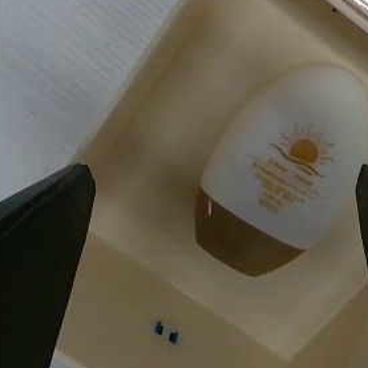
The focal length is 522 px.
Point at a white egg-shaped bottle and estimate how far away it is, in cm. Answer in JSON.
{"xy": [279, 172], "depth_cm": 21.5}
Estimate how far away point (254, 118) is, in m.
0.22
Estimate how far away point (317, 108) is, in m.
0.22
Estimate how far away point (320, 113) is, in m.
0.22
